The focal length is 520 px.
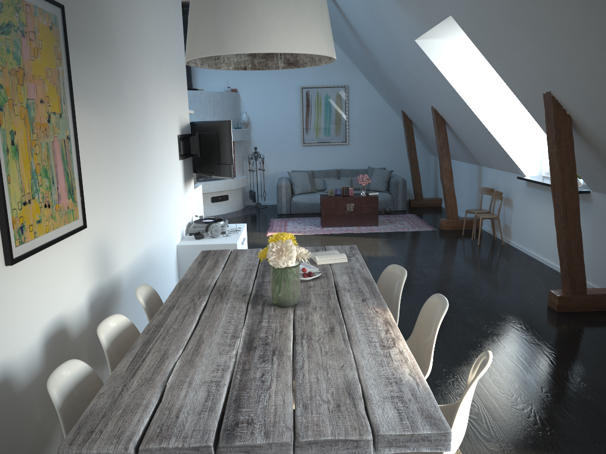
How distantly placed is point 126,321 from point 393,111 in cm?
911

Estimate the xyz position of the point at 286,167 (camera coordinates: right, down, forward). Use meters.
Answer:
(-0.34, -1.24, 10.95)

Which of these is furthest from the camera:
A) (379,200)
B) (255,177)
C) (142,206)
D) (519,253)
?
(255,177)

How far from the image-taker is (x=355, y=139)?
1087 centimetres

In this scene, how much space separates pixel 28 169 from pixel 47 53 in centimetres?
62

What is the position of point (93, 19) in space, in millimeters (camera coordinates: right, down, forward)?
(-1287, -1280, 3230)

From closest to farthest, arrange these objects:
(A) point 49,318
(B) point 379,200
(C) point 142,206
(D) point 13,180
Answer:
1. (D) point 13,180
2. (A) point 49,318
3. (C) point 142,206
4. (B) point 379,200

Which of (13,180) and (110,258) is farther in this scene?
(110,258)

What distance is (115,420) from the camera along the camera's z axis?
1.63m

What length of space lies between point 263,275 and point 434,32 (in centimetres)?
382

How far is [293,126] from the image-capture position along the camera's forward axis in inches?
425

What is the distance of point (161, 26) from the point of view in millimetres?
4912

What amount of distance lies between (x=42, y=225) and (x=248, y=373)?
127 cm

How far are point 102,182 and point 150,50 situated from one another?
1729 millimetres

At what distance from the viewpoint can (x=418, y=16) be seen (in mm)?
5450

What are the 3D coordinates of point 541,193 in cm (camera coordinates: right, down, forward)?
(277, -39, 608)

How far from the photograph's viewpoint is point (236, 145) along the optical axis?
10362 mm

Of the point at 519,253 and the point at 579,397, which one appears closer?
the point at 579,397

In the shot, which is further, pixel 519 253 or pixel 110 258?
pixel 519 253

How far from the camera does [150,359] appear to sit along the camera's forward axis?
204cm

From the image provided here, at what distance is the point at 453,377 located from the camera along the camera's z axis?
345 centimetres

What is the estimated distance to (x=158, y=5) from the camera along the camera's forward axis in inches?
190

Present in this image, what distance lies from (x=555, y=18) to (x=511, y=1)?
42cm
